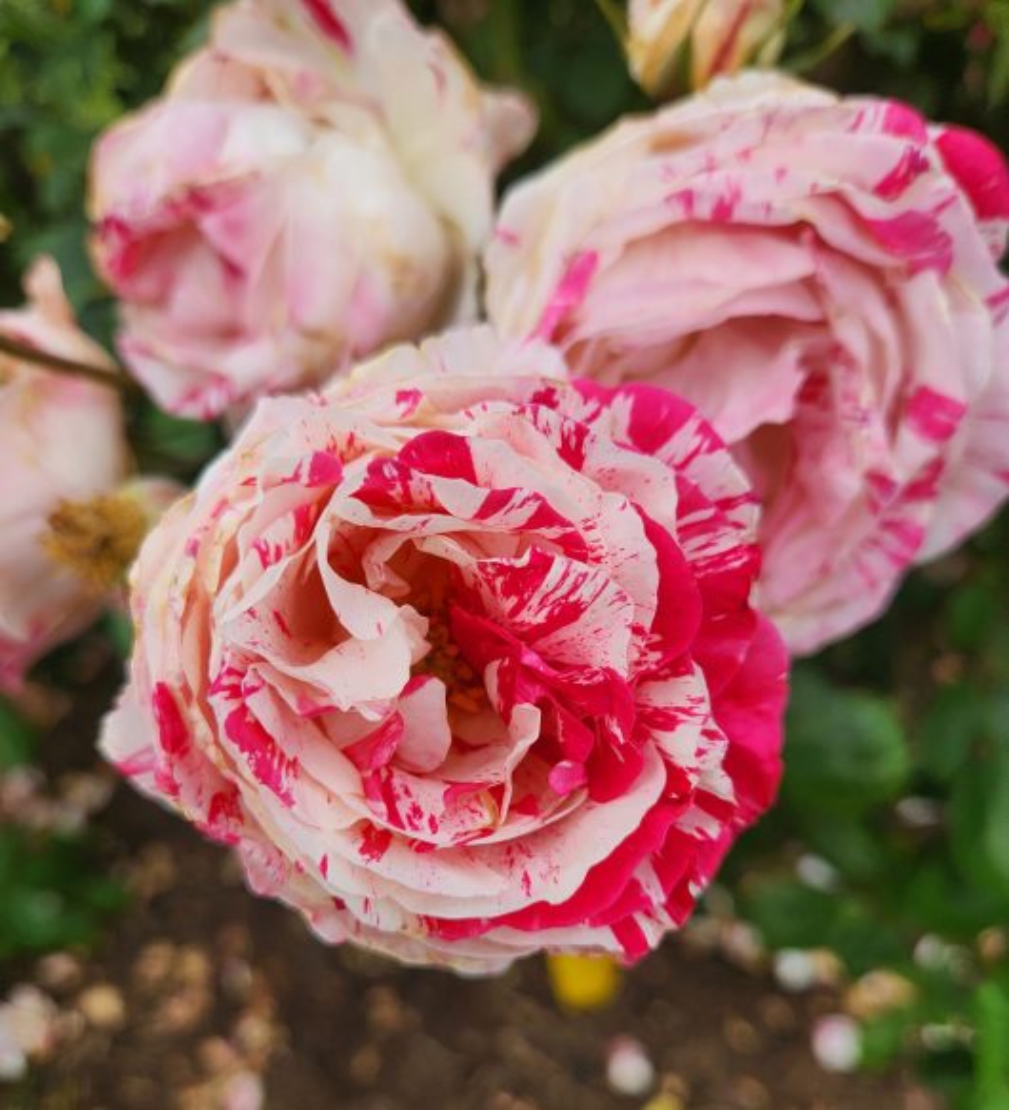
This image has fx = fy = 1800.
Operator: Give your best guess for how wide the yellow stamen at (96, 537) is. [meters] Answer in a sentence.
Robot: It measures about 0.016m.
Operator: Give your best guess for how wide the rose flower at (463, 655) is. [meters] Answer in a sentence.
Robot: It measures about 0.083m.
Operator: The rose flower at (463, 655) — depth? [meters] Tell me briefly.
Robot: Looks like 0.244m.
